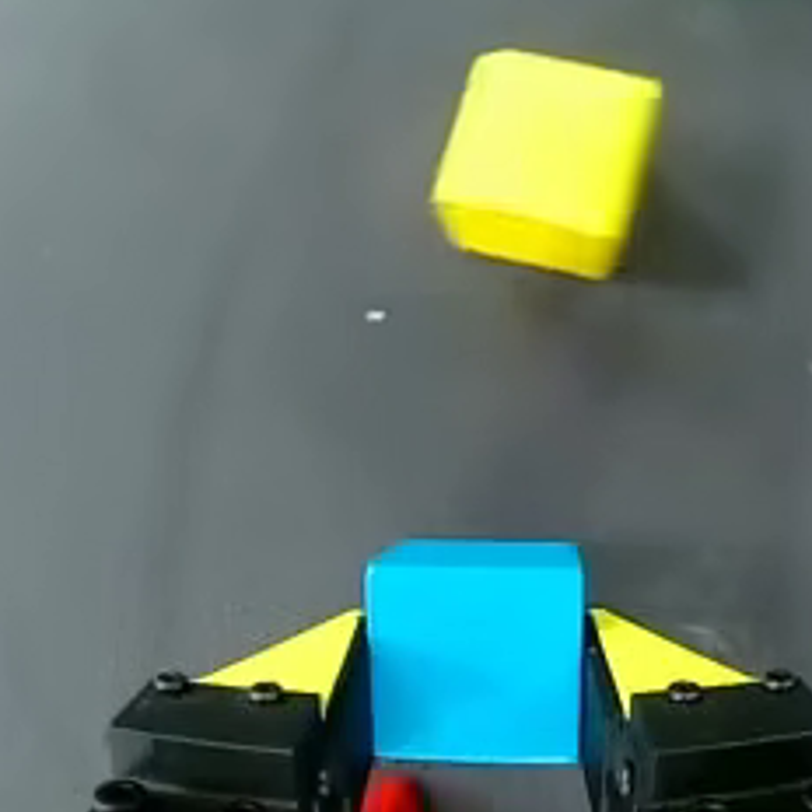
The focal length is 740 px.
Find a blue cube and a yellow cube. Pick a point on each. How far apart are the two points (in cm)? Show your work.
Blue cube: pixel (467, 621), depth ≈ 9.9 cm
Yellow cube: pixel (544, 159), depth ≈ 11.9 cm
Offset across the image ≈ 7.0 cm
Depth offset = 11.9 - 9.9 = 2.0 cm
Total distance = sqrt(offset across the image^2 + depth offset^2) = sqrt(7.0^2 + 2.0^2) = 7.3 cm
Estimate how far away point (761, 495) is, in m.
0.14
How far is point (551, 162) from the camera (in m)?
0.12
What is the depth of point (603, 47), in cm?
15.3
